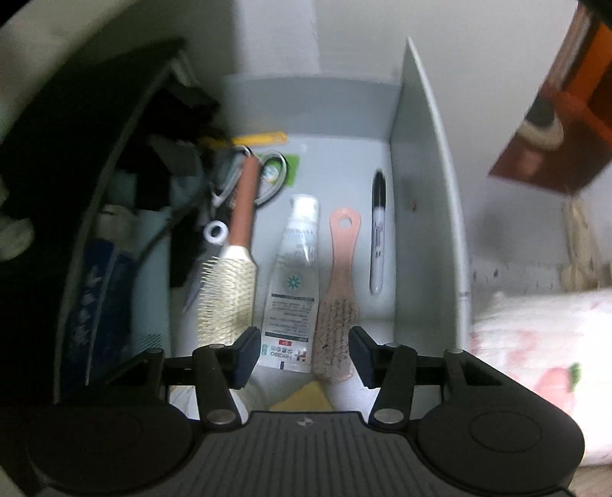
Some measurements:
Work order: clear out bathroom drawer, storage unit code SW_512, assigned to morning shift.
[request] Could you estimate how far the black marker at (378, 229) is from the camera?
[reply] Around 25 centimeters.
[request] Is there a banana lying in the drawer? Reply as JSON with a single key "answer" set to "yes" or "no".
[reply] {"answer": "no"}
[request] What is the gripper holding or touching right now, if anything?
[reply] The gripper doesn't appear to be holding anything.
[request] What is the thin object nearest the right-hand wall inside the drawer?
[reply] A black-capped marker
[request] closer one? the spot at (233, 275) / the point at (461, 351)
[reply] The point at (461, 351).
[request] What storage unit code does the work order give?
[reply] SW_512
